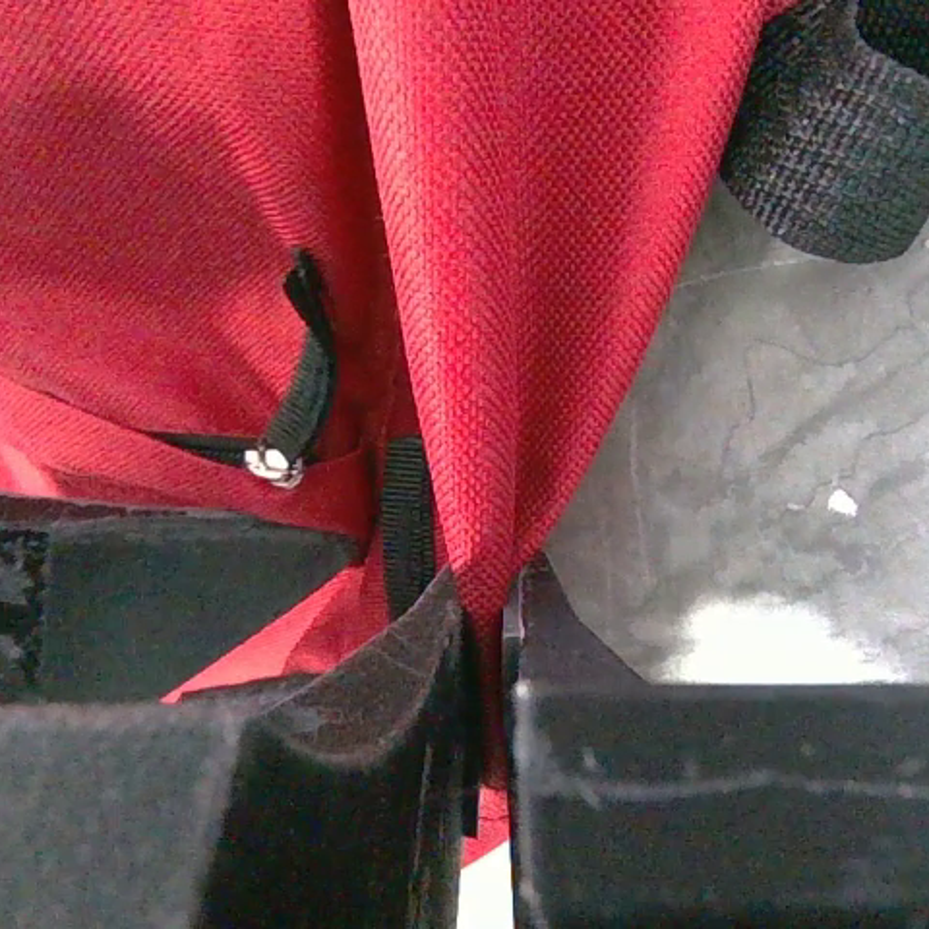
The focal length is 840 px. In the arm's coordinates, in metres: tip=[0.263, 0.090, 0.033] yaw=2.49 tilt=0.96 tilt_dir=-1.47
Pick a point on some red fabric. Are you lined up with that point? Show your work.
Red fabric: pixel (68, 163)
Going straight down, the gripper lands at: (599, 533)
Offset right in the image: about -0.051 m
Offset up in the image: about 0.068 m
Image right, in the arm's axes = (cos(yaw), sin(yaw)) = (cos(2.49), sin(2.49)) = (-0.795, 0.606)
Image up, in the arm's axes = (-sin(yaw), cos(yaw)) = (-0.606, -0.795)
Move = offset right * image right + offset up * image up = -0.051 * (-0.795, 0.606) + 0.068 * (-0.606, -0.795) = (-0.001, -0.085) m
Goal = tip + move = (0.263, 0.090) + (-0.001, -0.085) = (0.262, 0.005) m
Distance to move = sqrt((-0.001)^2 + (-0.085)^2) = 0.085 m
Lined up (within 0.02 m)? 0.085 >= 0.02, so no
